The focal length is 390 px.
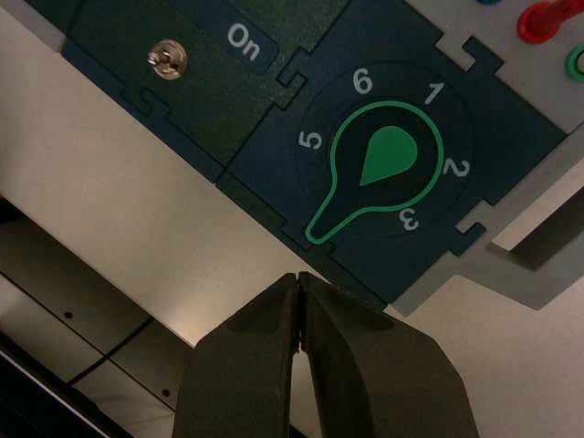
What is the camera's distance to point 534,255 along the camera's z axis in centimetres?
17.3

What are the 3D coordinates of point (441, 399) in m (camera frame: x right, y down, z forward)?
(0.027, 0.032, 0.070)

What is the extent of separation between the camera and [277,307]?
0.340 ft

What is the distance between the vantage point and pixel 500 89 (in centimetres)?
15.3

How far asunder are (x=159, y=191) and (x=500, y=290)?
22.2 centimetres

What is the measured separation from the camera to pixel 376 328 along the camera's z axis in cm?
8.9

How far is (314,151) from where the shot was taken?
170 millimetres

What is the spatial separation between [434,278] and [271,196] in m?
0.082

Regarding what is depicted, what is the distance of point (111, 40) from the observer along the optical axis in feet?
0.569

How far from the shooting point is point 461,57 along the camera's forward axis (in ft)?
0.501

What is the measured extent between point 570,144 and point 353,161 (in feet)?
0.276

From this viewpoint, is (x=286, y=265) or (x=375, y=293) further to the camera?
(x=286, y=265)

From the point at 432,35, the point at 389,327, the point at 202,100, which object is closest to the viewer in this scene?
the point at 389,327

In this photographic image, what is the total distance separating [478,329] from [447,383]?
0.225 m

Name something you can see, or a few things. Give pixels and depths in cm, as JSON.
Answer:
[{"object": "knob", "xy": [387, 158], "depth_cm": 14.7}]

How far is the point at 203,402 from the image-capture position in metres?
0.069

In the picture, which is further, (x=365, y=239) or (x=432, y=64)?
(x=365, y=239)

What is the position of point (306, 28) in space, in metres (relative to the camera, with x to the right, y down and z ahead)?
(0.006, -0.078, 0.159)
